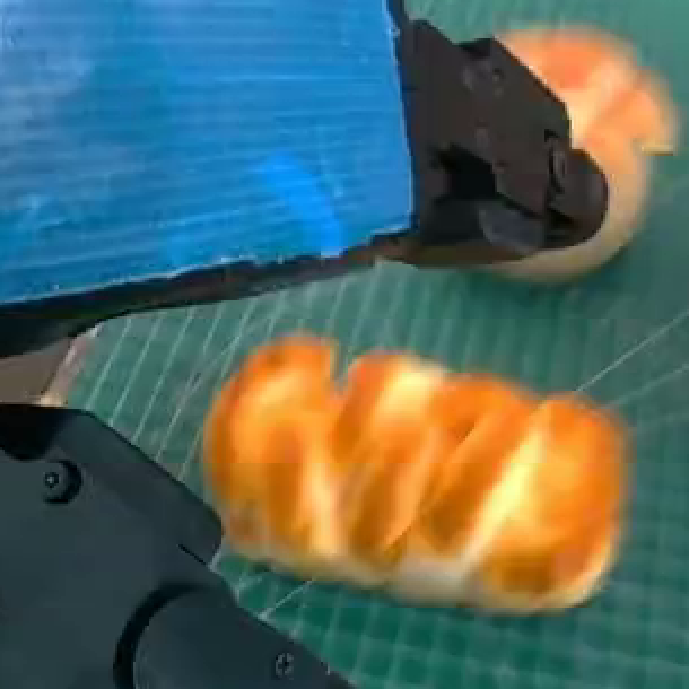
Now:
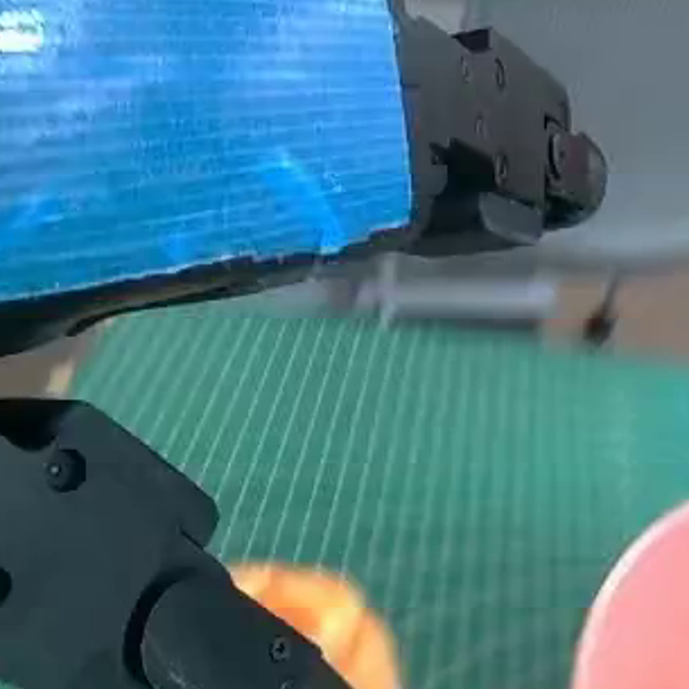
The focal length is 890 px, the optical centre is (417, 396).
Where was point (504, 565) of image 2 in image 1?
out of view
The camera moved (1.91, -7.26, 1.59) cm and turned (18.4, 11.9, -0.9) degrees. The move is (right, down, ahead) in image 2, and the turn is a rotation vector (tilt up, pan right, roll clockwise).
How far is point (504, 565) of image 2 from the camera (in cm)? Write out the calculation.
In image 1: out of view, so can't triangulate
Depth ≈ 35.6 cm
